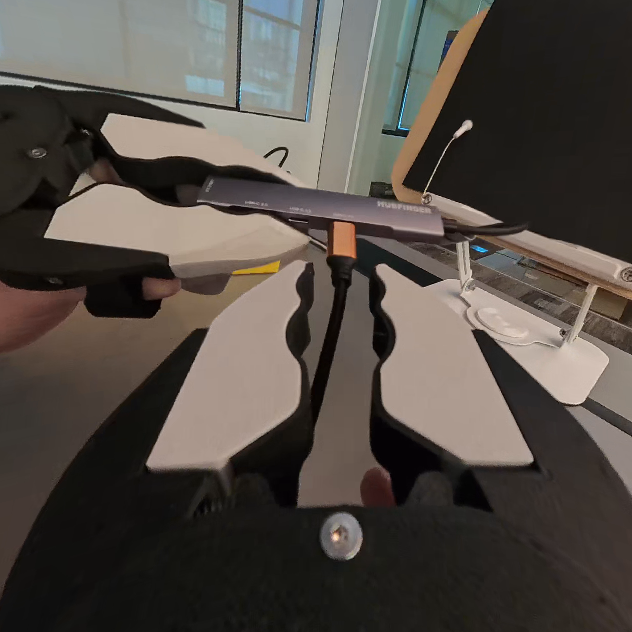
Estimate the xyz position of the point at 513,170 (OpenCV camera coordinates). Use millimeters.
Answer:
(191, -143, 317)

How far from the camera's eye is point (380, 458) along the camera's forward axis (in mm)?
79

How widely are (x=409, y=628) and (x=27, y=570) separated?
0.053m

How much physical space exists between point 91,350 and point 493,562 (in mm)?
337

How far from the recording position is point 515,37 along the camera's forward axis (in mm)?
327

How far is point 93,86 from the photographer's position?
2.278m

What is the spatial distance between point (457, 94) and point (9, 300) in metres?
0.420

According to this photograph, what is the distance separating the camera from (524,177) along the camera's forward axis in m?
0.310

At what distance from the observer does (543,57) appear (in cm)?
30.9

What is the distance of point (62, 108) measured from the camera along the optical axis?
151mm

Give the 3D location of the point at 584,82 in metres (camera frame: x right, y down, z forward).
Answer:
(0.243, -0.213, 0.286)

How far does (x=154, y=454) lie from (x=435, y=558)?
0.163 feet

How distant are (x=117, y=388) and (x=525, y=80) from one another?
0.454 metres

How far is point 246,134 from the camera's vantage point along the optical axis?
116.23 inches

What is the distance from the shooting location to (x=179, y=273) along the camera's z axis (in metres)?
0.142

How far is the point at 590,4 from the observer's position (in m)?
0.290

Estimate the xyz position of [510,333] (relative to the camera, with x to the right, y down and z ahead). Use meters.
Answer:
(0.232, 0.017, 0.408)
